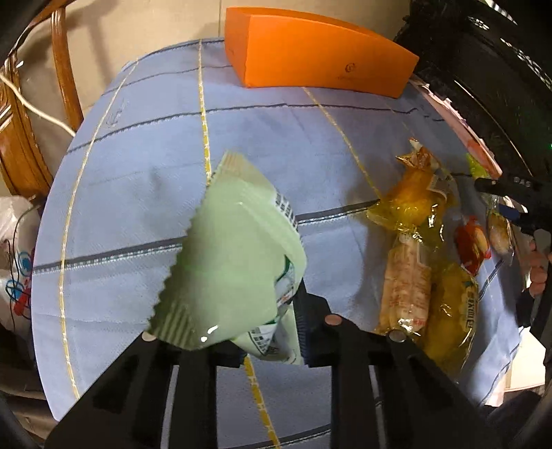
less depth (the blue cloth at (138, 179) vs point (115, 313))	point (115, 313)
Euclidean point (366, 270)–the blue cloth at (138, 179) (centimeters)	24.5
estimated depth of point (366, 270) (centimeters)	18.0
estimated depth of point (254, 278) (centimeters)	6.1
